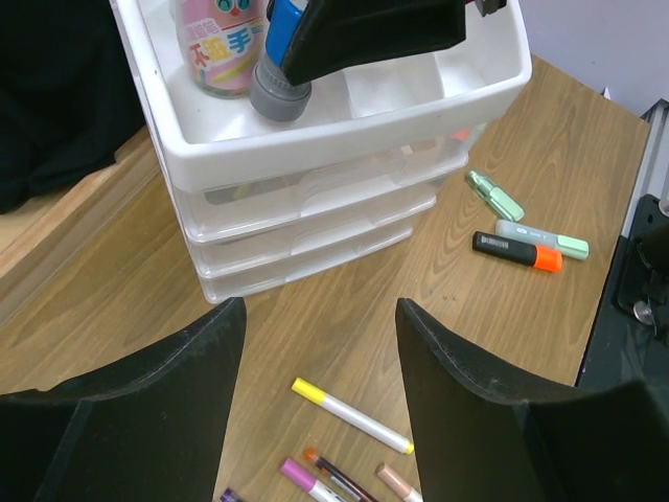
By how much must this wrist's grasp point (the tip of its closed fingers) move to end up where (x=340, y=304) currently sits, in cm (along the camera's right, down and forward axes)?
(0.9, 3.1, 26.8)

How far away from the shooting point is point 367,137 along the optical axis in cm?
23.4

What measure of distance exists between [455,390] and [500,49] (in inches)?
10.49

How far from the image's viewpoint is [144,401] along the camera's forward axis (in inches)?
2.88

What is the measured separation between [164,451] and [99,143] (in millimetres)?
353

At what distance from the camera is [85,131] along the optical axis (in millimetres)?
353

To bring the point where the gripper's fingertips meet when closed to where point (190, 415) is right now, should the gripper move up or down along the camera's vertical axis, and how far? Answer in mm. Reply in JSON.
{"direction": "down", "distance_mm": 18}

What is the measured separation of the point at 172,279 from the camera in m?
0.39

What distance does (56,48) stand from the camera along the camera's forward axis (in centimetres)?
29.3

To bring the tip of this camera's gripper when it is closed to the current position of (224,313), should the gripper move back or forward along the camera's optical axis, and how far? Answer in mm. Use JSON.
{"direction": "back", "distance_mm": 22}

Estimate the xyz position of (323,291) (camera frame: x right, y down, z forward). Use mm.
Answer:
(-14, 36, 419)

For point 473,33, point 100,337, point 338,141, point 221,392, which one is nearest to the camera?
point 221,392

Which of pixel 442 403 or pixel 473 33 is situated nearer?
pixel 442 403

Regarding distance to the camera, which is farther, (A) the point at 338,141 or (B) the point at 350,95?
(B) the point at 350,95

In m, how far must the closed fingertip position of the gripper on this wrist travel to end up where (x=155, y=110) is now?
0.12

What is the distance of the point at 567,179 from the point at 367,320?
1.181 feet

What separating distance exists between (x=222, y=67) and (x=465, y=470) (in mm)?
218

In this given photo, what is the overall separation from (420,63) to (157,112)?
0.16 meters

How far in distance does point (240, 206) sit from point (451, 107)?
0.14m

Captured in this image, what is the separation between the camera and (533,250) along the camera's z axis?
473mm

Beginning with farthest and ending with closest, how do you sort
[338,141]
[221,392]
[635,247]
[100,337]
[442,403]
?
1. [635,247]
2. [100,337]
3. [338,141]
4. [221,392]
5. [442,403]

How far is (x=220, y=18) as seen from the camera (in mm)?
194

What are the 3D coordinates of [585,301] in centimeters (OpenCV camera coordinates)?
(29.3, 5.4, 47.9)

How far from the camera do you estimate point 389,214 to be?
1.238 ft

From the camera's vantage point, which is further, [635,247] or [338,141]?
[635,247]

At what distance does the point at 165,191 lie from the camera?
16.88 inches

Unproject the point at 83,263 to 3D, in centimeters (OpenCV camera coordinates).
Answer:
(-24.0, 0.7, 38.3)
